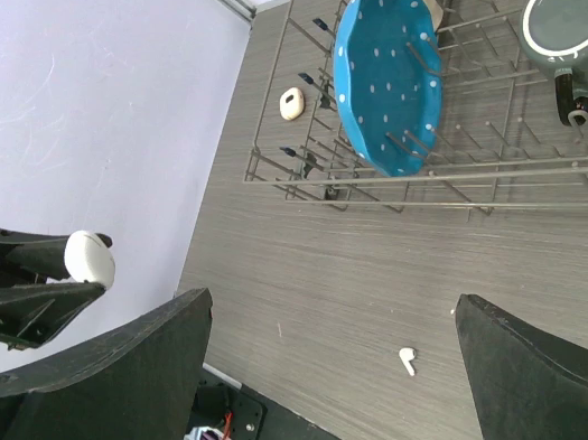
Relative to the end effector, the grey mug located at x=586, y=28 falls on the right.
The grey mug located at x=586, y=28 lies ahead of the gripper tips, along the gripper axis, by 26.9 centimeters.
